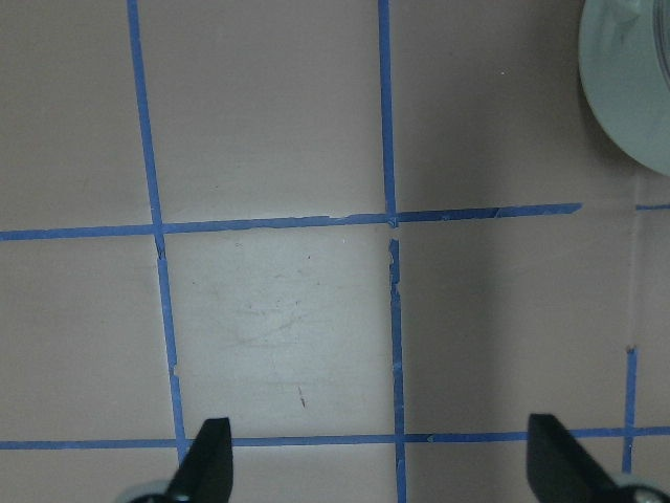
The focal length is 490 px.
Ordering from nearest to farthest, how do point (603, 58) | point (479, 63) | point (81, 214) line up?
point (603, 58) < point (479, 63) < point (81, 214)

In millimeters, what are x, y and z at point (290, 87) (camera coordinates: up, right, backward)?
(158, -45, -463)

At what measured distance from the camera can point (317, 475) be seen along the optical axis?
52.9cm

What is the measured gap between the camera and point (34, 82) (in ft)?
1.55

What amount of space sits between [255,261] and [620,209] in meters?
0.36

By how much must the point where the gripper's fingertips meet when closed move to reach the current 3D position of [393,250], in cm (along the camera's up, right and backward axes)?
(6.0, 4.3, -32.4)

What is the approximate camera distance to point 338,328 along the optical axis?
0.50 meters

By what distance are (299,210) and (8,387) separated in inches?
14.80

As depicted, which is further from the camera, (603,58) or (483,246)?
(483,246)

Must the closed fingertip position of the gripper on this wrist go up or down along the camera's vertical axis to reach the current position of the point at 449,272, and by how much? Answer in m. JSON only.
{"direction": "up", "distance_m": 0.038}

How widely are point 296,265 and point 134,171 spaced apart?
186 mm

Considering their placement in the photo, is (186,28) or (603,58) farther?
(186,28)

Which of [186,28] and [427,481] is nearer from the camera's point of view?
[186,28]

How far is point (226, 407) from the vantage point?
0.52 m

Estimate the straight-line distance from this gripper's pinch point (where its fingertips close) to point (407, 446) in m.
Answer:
0.39

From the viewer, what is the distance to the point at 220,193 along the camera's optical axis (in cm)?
48.3

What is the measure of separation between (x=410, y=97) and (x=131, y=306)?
1.155ft

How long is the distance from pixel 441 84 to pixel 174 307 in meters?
0.35

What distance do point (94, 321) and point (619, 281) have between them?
537 mm

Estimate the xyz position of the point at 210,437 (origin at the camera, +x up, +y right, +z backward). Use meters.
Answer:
(-0.050, -0.034, -0.132)

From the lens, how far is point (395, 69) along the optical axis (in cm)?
45.6

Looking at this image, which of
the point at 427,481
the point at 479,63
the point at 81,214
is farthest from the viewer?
the point at 427,481

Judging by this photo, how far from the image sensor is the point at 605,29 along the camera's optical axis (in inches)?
14.66

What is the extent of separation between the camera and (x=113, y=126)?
476 mm

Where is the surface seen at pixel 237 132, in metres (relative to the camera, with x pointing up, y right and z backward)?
(0.117, -0.098, -0.472)

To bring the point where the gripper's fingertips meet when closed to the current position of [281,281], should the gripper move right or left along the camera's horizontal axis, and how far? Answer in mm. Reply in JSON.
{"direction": "left", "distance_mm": 70}

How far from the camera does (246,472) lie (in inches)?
20.94
